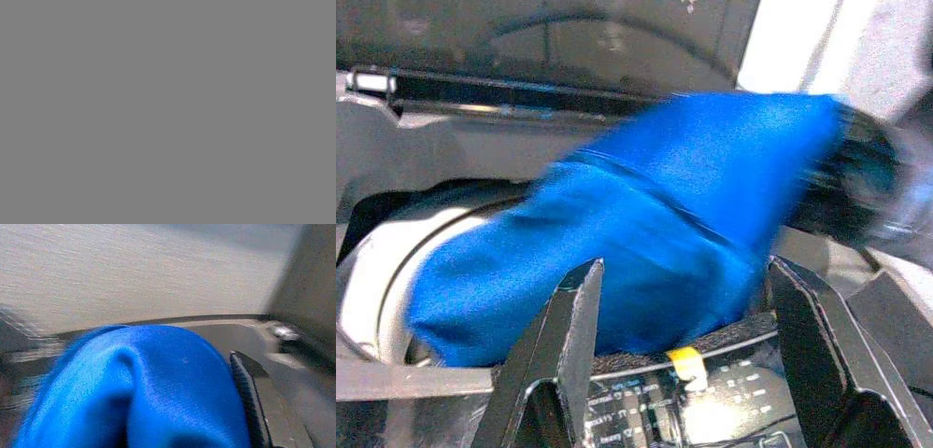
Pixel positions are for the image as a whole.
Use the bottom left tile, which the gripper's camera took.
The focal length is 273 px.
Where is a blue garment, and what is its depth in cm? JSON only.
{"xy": [164, 402], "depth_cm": 6.2}
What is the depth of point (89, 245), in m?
0.435
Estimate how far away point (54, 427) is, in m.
0.067
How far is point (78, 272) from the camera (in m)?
0.445
